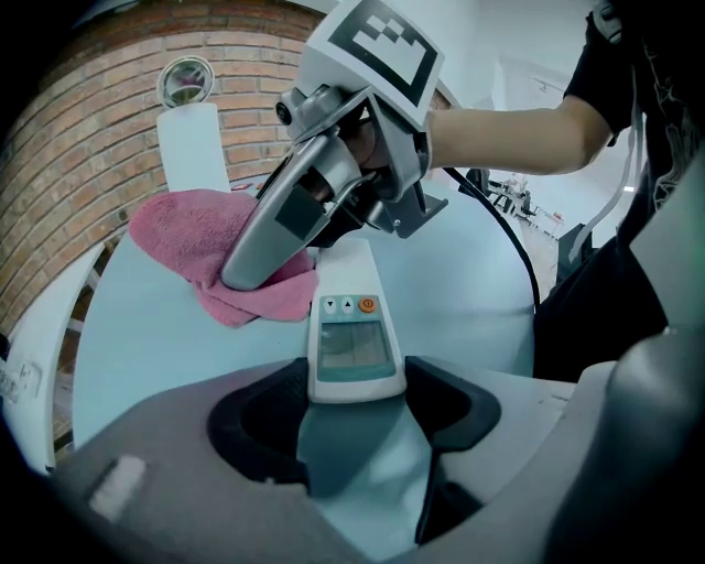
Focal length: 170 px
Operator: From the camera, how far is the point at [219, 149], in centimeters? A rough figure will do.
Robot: 25 centimeters
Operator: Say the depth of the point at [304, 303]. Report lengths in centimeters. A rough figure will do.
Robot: 12 centimeters
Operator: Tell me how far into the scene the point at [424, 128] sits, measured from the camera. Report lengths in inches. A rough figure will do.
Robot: 3 inches
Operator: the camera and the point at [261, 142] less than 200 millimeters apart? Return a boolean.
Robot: false
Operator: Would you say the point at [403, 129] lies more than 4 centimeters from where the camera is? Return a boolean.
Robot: true
